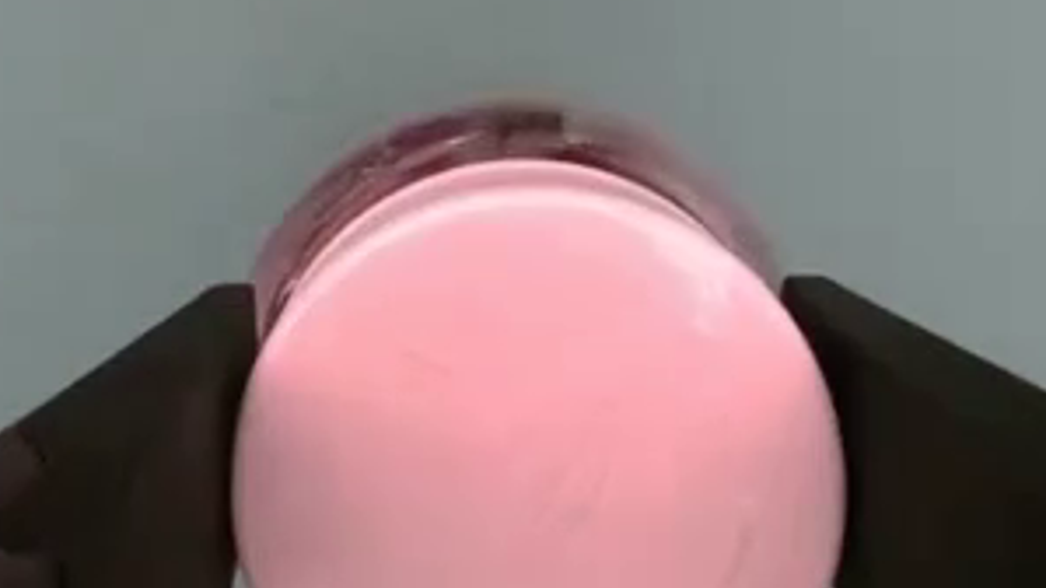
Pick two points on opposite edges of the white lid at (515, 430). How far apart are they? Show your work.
Actual size: about 4.6 cm
Edge pixels: (236, 430), (837, 430)
Size in the image = 837 - 236 = 601 px
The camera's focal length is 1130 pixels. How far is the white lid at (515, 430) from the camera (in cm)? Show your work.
Depth = focal length * actual size / size in the image = 1130 * 4.6 / 601 = 8.6 cm
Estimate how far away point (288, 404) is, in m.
0.085
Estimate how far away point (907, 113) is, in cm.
23.2
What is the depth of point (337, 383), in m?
0.085
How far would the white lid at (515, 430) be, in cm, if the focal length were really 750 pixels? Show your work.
Depth = focal length * actual size / size in the image = 750 * 4.6 / 601 = 5.7 cm
